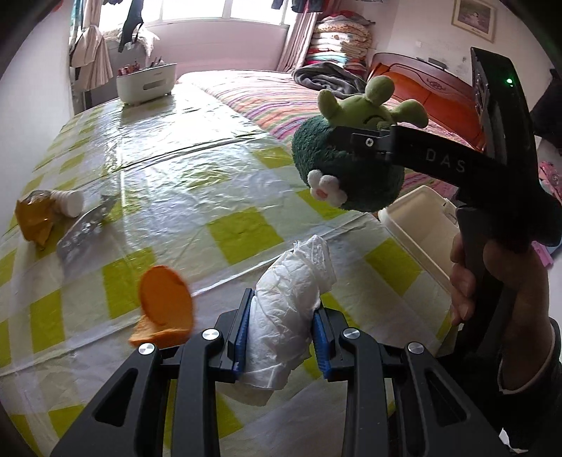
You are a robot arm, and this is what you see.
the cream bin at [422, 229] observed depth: 0.29 m
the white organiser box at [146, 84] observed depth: 0.43 m
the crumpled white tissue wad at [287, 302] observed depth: 0.09 m
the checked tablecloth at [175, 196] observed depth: 0.22 m
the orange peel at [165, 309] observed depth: 0.11 m
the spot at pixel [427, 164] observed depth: 0.08 m
